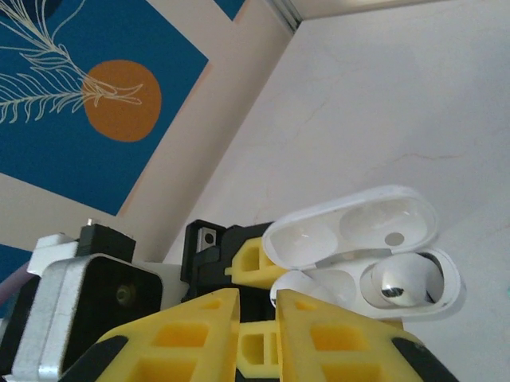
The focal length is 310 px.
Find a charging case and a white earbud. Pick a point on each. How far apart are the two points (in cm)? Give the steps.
Charging case: pixel (328, 243), depth ≈ 10.8 cm
White earbud: pixel (406, 280), depth ≈ 8.9 cm
Gap in the image plane ≈ 2.0 cm
Depth gap = 10.8 - 8.9 = 1.9 cm
Distance = √(gap in the image plane² + depth gap²) = √(2.0² + 1.9²) = 2.8 cm
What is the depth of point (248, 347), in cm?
12.2
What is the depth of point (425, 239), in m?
0.09
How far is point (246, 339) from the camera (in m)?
0.12
